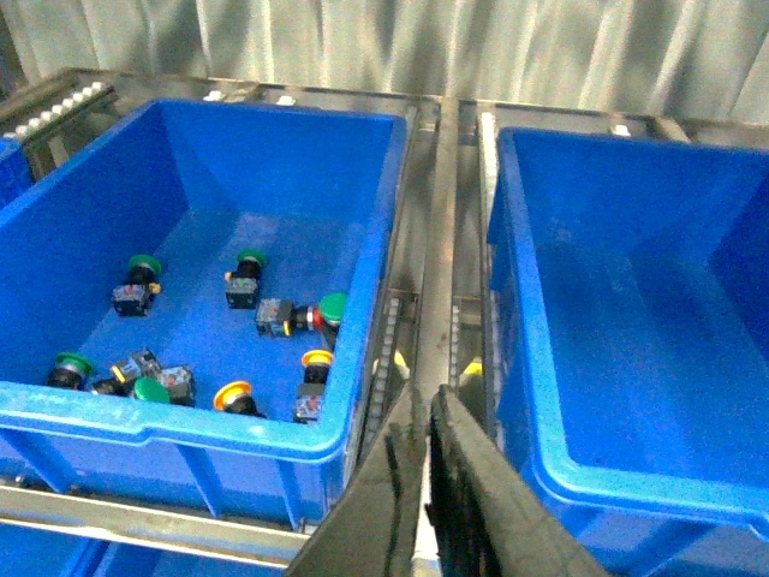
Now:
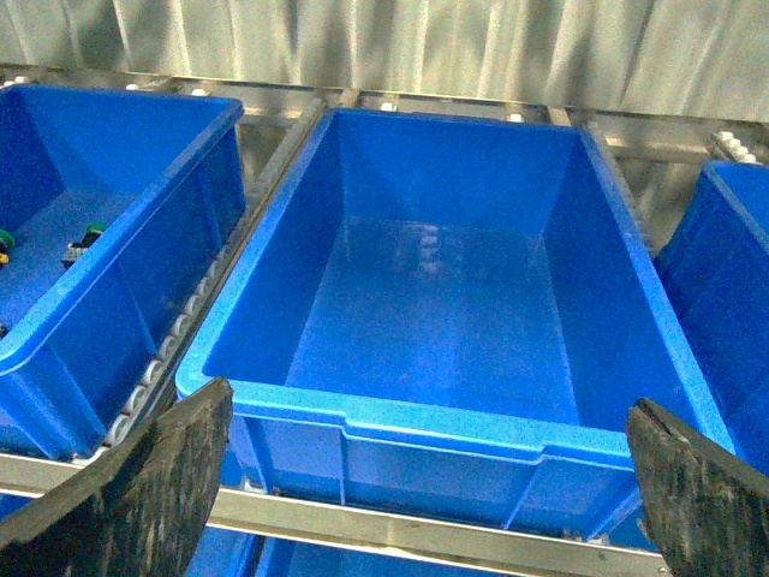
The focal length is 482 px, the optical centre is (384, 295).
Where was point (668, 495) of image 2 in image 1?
on the gripper
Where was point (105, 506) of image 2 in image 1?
on the gripper
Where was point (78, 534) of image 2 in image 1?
on the gripper
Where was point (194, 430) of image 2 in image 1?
on the gripper
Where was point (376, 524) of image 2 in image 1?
hidden
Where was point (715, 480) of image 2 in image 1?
on the gripper
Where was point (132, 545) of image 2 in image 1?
on the gripper
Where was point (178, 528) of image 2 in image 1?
on the gripper
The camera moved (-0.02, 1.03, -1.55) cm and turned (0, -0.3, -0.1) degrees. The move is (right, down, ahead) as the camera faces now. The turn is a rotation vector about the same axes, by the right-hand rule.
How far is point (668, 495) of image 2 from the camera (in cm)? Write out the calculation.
Match in image 1: it moves with the camera, so can't triangulate
Estimated depth ≈ 8.5 cm
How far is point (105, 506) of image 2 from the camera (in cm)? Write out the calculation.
Match in image 1: it moves with the camera, so can't triangulate
Estimated depth ≈ 6.6 cm
